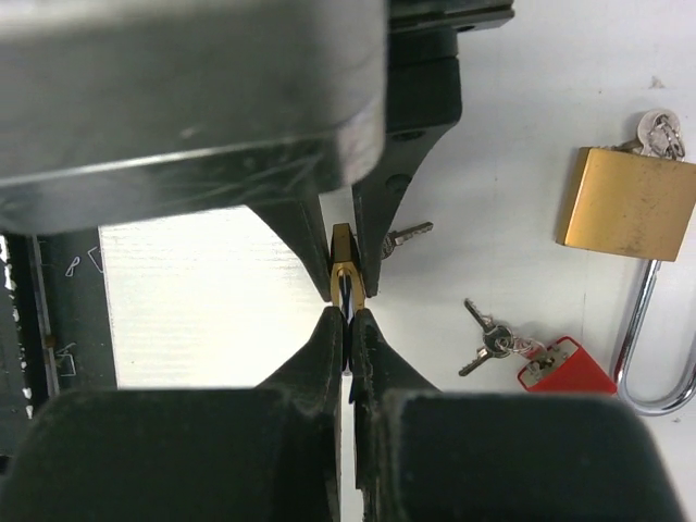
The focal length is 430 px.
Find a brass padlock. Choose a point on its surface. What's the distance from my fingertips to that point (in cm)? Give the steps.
Where the fingertips would meet: pixel (349, 319), depth ~ 14.9 cm
Brass padlock: pixel (629, 201), depth ~ 18.7 cm
Forward = object depth - fingertip depth = 18.7 - 14.9 = 3.8 cm
Right of the fingertips ~ 12.4 cm
Down from the fingertips ~ -4.7 cm
Distance = sqrt(forward**2 + right**2 + down**2) = sqrt(3.8**2 + 12.4**2 + (-4.7)**2) = 13.8 cm
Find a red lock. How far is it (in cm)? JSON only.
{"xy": [561, 369], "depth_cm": 19.9}
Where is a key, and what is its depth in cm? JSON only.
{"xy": [421, 228], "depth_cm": 20.3}
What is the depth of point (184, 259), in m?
0.207
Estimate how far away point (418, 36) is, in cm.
7.8
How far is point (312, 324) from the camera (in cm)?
21.3
